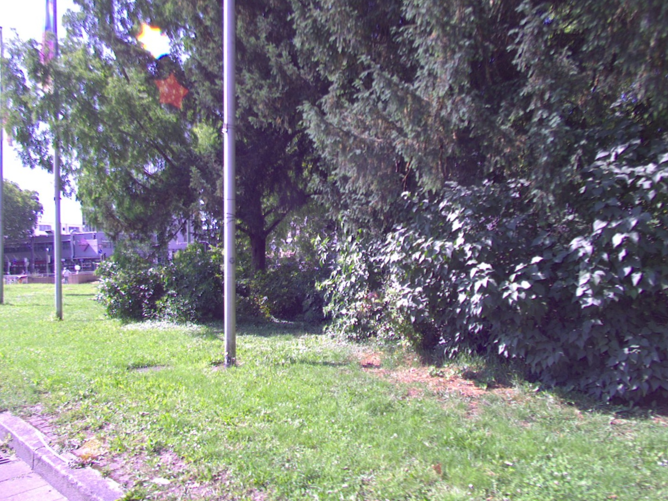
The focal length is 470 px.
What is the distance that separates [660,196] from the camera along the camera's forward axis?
152 inches

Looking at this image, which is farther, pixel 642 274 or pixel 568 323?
pixel 568 323

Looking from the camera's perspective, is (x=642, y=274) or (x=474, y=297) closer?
(x=642, y=274)

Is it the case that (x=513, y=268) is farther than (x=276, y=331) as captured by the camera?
No

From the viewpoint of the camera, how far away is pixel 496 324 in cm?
460

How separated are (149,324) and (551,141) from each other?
9356 mm

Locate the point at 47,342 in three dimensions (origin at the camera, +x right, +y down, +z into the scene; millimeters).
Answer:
(-5156, 1601, 8315)

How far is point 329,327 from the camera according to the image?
9677 millimetres

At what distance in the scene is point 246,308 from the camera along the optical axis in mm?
11052

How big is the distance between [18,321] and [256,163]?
26.0 feet

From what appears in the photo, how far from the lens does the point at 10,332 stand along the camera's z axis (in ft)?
32.2

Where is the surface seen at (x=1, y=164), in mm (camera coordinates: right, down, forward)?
(-12283, -3068, 17190)

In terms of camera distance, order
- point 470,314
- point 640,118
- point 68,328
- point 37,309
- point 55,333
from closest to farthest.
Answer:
1. point 640,118
2. point 470,314
3. point 55,333
4. point 68,328
5. point 37,309

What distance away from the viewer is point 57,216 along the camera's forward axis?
38.9 feet

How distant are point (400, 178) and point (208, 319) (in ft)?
23.3

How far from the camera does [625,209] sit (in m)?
3.74

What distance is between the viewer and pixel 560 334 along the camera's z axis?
4.14 meters

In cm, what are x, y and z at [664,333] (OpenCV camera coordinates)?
(262, 64, 373)

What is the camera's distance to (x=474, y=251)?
430cm

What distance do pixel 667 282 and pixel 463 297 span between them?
210 cm

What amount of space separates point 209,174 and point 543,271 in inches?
312

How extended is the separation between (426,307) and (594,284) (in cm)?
154

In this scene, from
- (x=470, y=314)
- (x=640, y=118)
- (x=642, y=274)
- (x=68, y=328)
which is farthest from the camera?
(x=68, y=328)
